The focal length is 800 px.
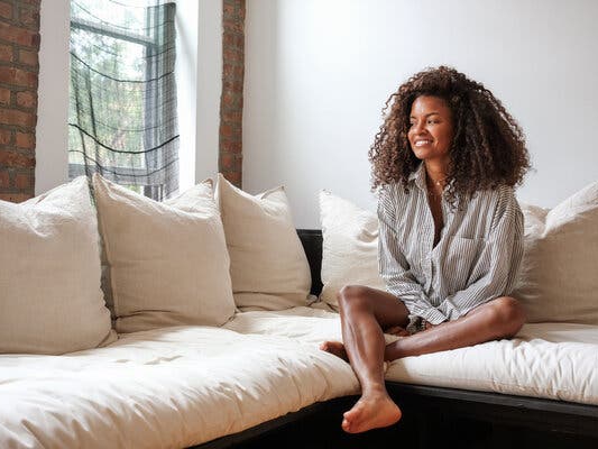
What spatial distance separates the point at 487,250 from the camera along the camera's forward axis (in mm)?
2580

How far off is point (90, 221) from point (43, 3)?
1.21 m

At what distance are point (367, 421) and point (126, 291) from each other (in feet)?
3.20

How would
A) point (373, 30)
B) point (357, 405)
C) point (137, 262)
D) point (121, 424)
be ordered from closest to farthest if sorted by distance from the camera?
point (121, 424) < point (357, 405) < point (137, 262) < point (373, 30)

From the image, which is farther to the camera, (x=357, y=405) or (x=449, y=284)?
(x=449, y=284)

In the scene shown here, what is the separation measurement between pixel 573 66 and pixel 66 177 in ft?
7.02

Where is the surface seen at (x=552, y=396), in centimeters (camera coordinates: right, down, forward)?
(67, 46, 211)

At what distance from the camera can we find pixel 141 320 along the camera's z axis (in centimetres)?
262

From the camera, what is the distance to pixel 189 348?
2.30 meters

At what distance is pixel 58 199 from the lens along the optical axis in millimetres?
2447

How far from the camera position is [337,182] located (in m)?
3.94

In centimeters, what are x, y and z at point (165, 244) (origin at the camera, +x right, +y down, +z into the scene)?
(-45, 7, 269)

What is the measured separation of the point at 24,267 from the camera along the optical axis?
2.17 meters

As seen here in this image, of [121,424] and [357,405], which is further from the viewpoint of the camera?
[357,405]

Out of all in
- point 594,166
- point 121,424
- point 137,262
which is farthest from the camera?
point 594,166

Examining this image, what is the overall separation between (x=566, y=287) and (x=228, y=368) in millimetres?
1378

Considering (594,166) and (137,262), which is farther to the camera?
(594,166)

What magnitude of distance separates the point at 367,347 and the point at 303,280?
103 centimetres

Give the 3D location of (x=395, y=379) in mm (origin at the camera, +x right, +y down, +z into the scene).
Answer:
(285, 460, 2362)

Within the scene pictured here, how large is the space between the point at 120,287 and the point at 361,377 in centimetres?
87

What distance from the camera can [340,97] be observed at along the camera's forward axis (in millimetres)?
3955

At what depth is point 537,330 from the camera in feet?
8.44

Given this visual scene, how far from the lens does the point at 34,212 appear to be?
229 centimetres
